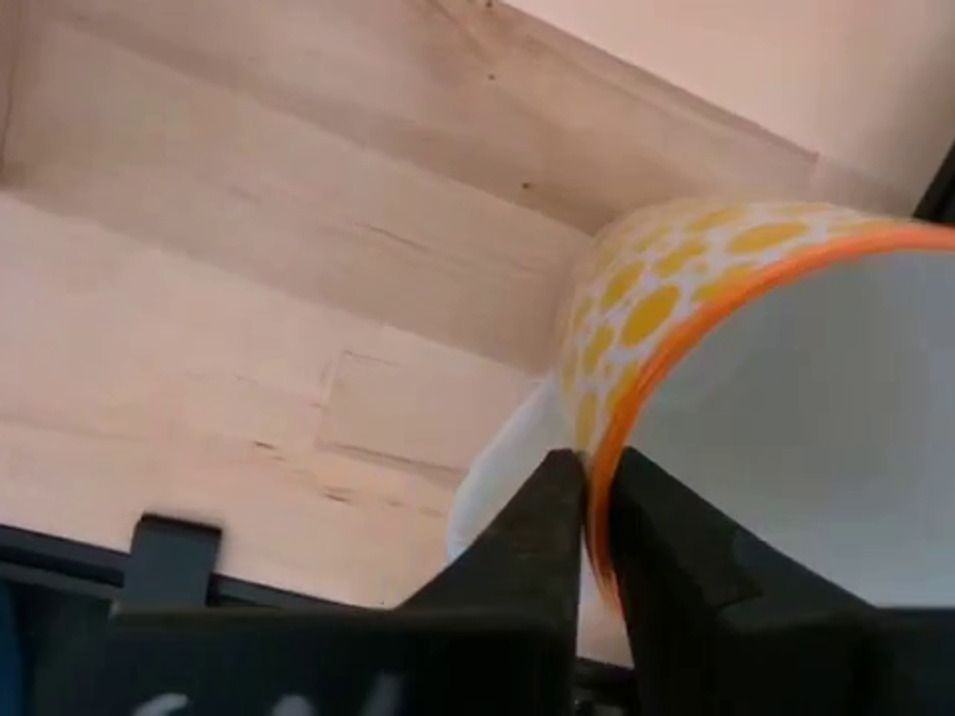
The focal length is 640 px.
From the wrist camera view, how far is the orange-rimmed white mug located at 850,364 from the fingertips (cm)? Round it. ~6 centimeters
